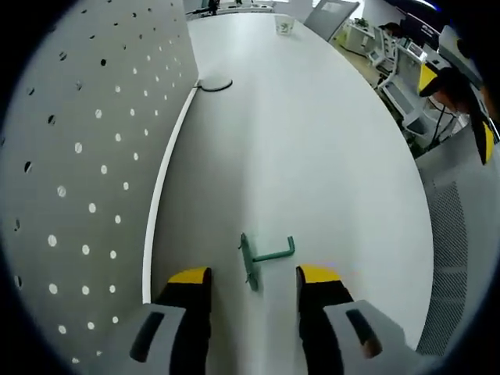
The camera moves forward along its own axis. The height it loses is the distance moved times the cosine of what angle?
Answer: Around 24 deg
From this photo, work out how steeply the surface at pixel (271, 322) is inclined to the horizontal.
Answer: Around 0 deg
